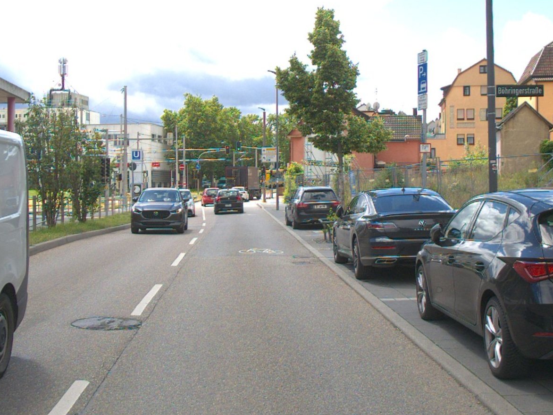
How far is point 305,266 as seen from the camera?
14847 mm

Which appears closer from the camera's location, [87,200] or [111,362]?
[111,362]

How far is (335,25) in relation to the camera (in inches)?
802

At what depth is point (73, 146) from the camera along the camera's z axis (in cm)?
2238

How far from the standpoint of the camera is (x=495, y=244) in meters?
6.59

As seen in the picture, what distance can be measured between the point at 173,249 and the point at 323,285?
730cm

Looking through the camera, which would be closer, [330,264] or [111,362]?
[111,362]

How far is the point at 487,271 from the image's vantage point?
263 inches

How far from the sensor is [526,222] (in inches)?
241

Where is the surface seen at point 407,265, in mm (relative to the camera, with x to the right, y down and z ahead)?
(2030, 846, 11908)

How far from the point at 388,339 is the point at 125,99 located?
61715 millimetres

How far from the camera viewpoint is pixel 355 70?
2082 centimetres

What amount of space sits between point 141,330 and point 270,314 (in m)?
1.74

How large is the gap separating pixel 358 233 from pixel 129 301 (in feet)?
13.8

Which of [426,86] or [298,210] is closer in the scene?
[426,86]

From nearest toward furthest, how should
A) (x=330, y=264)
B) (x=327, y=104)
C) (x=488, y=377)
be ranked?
1. (x=488, y=377)
2. (x=330, y=264)
3. (x=327, y=104)

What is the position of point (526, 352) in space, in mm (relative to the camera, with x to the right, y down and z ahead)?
(1897, 1048, 5871)

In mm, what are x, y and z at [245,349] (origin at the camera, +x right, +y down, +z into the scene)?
(-303, 1301, 7397)

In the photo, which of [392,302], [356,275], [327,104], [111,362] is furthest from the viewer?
[327,104]

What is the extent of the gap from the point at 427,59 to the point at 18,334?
12.1 m

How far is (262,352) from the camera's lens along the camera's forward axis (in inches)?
288

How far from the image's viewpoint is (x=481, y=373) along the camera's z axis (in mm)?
6383

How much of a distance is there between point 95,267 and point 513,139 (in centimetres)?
4579
